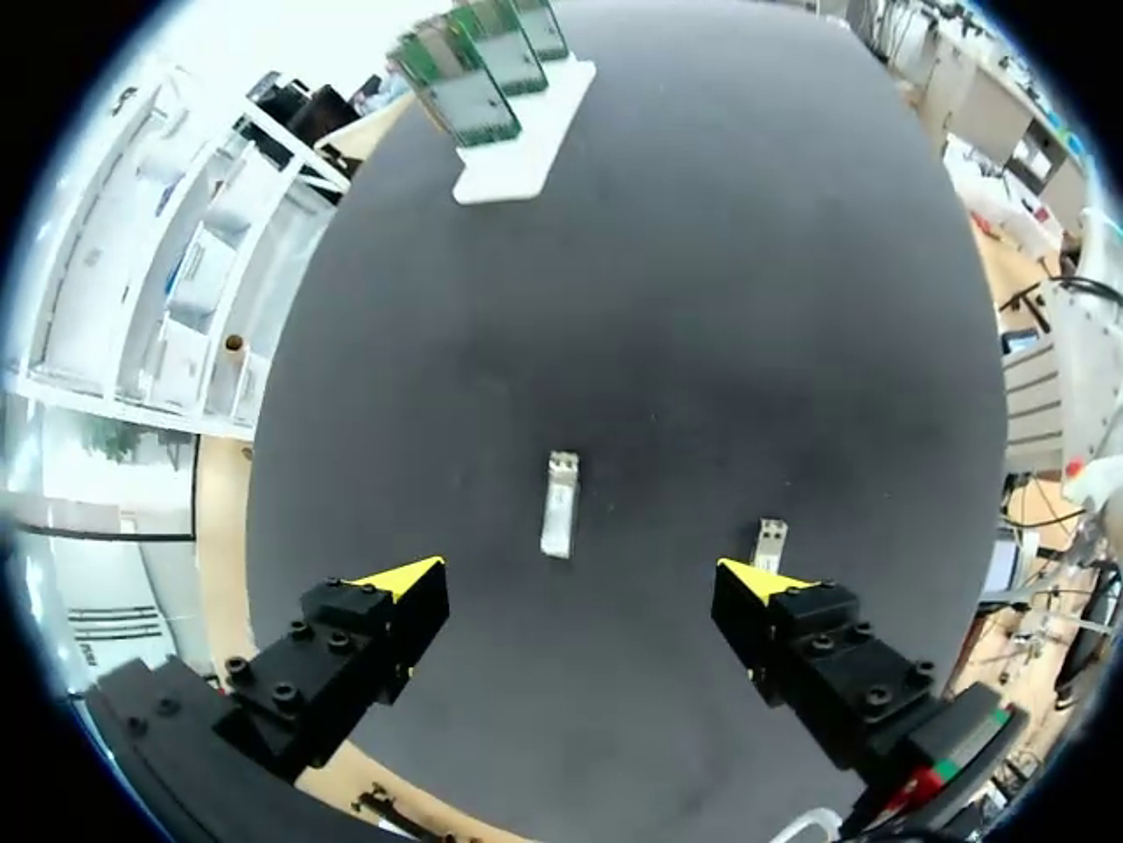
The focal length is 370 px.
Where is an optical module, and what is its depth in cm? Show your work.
Location: (560, 506)
Endpoints: (555, 557), (565, 452)
Size in pixels = √((565 - 555)² + (557 - 452)²) = 105 px
Actual size ≈ 5.7 cm
Distance = focal length · actual size / size in pixels = 370 · 5.7 / 105 = 20.1 cm
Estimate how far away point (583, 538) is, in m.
0.19
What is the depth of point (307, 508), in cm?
25.4
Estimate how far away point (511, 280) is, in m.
0.23
